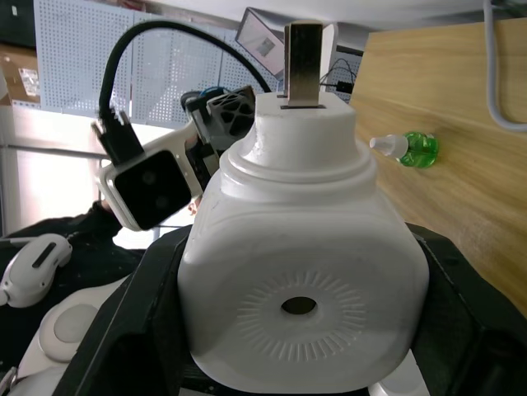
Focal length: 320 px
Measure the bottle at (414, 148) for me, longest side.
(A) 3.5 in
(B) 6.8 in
A
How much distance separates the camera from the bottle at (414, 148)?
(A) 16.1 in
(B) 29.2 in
A
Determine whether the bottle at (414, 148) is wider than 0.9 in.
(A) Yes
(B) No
A
